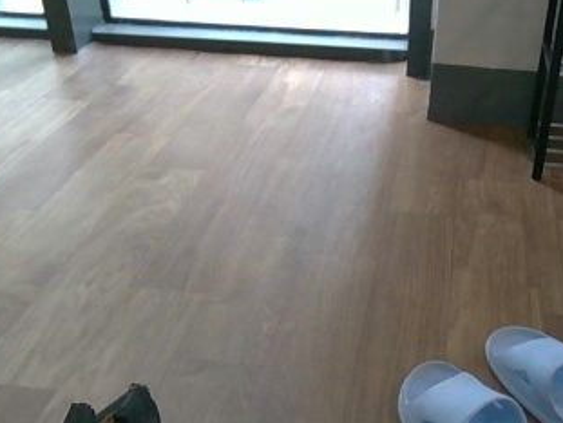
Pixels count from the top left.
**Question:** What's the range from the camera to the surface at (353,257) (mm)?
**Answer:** 1000 mm

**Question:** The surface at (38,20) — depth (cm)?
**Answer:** 210.0 cm

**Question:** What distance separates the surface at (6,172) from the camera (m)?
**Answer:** 1.309 m

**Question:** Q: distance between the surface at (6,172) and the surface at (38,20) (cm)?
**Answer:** 92.9 cm

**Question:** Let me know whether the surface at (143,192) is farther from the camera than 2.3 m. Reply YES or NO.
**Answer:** NO

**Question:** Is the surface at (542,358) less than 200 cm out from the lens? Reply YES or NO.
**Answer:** YES

